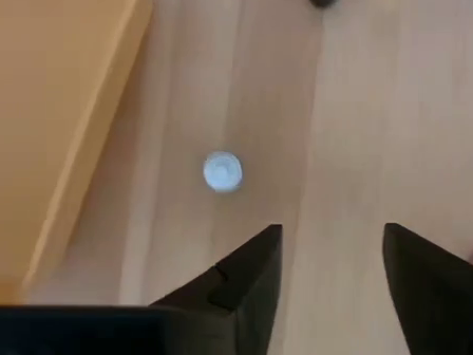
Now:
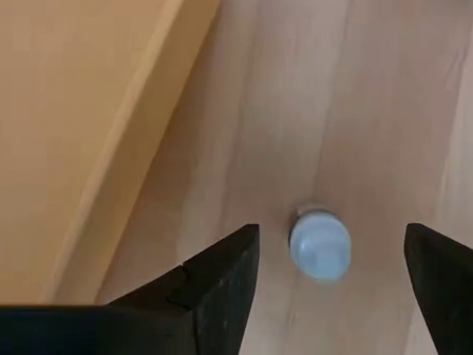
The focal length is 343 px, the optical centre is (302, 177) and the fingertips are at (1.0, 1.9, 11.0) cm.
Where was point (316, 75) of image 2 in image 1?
[219, 71]
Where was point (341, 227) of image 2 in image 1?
[238, 162]
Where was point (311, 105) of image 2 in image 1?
[217, 91]
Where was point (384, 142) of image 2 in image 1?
[268, 114]
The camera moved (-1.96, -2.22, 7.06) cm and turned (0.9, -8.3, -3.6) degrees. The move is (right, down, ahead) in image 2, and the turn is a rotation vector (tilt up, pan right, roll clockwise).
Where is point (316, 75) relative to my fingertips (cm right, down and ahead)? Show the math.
Match in image 1: (219, 71)
Lens distortion: small
Corrected for the turn = (219, 71) rotated by (-0.9, 8.3, 3.6) degrees = (277, 76)
Parallax in x = 277 - 316 = -39 px
Pixels from centre = 277 - 302 = -25 px
Depth = (focal length * move right - pixels from centre * move ahead) / parallax = (343 * (-1.96) - (-25) * 7.06) / (-39) = (-672.28 - (-176.5)) / (-39) = -495.78 / (-39) = 12.7 cm
Right of the camera = (x - centre x) * depth / focal length = (316 - 302) * 12.7 / 343 = 0.5 cm
Down from the camera = (y - centre y) * depth / focal length = (75 - 177) * 12.7 / 343 = -3.8 cm
Offset = (right, down, depth) - fingertips = (0.5, -3.8, 12.7) - (1.0, 1.9, 11.0) = (-0.5, -5.7, 1.7) cm
If I closed now, would that point be between the fingertips? no
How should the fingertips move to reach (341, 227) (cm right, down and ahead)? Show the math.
Match in image 1: (238, 162)
Lens distortion: small
Corrected for the turn = (238, 162) rotated by (-0.9, 8.3, 3.6) degrees = (289, 165)
Parallax in y = 165 - 227 = -62 px
Pixels from centre = 165 - 177 = -12 px
Depth = (focal length * move down - pixels from centre * move ahead) / parallax = (343 * (-2.22) - (-12) * 7.06) / (-62) = (-761.46 - (-84.72)) / (-62) = -676.74 / (-62) = 10.9 cm
Right of the camera = (x - centre x) * depth / focal length = (341 - 302) * 10.9 / 343 = 1.2 cm
Down from the camera = (y - centre y) * depth / focal length = (227 - 177) * 10.9 / 343 = 1.6 cm
Offset = (right, down, depth) - fingertips = (1.2, 1.6, 10.9) - (1.0, 1.9, 11.0) = (0.2, -0.3, -0.1) cm
If I closed now, would that point be between the fingertips? yes
